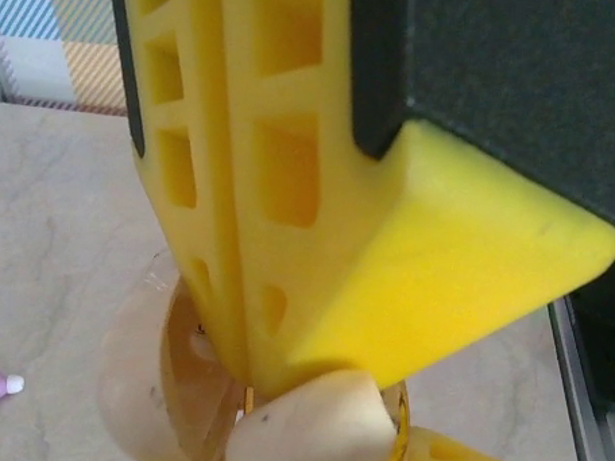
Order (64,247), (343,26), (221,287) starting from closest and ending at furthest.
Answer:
(343,26)
(221,287)
(64,247)

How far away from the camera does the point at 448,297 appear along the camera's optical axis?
0.160 feet

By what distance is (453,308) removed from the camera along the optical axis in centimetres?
5.1

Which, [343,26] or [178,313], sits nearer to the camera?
[343,26]

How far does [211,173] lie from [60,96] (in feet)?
2.721

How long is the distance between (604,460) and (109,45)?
728 mm

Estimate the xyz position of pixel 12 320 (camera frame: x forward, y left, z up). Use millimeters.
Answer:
(402, 222, -68)

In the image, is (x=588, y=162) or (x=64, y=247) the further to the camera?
(x=64, y=247)

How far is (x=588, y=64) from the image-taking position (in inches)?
1.73

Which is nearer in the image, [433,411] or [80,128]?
[433,411]

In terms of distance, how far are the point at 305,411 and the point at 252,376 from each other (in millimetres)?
12

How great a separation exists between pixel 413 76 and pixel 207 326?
4.4 centimetres

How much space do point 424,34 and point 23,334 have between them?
0.425m

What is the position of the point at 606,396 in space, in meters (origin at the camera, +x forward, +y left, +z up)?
(0.335, -0.199, -0.110)

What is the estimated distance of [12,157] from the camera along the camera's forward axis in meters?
0.620

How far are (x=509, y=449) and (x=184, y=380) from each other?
31.0 centimetres

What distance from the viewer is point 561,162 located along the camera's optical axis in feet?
0.146

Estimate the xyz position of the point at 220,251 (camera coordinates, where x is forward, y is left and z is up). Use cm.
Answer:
(6.0, 1.0, -0.2)

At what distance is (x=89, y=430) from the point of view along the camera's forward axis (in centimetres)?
32.3

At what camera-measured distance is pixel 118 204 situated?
21.27 inches

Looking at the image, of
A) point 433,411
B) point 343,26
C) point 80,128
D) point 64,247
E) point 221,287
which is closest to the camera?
point 343,26

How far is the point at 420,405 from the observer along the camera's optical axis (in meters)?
0.340

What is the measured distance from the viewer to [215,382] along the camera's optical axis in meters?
0.066
